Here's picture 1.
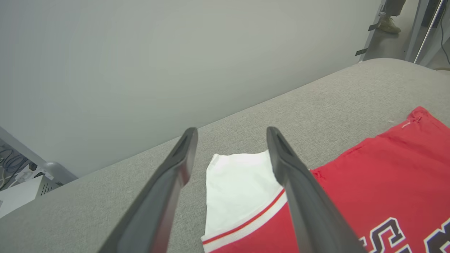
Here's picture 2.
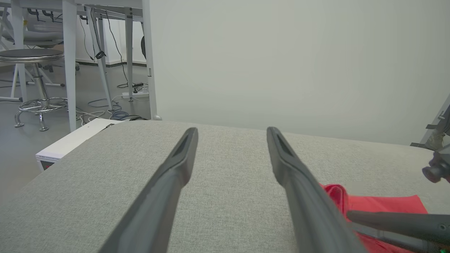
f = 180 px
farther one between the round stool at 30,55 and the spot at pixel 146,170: The round stool at 30,55
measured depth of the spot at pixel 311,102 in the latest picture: 69.8 cm
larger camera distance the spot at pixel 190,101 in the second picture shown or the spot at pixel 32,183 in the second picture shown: The spot at pixel 190,101 in the second picture shown
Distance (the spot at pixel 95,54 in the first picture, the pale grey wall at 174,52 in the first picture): 17.6 cm
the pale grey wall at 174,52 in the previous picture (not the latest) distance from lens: 43.5 cm
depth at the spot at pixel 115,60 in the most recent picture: 254.6 cm
